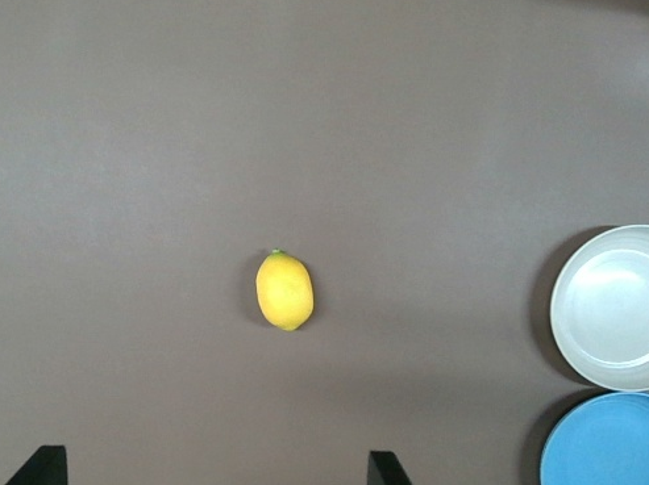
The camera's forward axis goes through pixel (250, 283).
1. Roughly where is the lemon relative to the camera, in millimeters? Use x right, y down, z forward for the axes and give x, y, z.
(39, 9, 558)
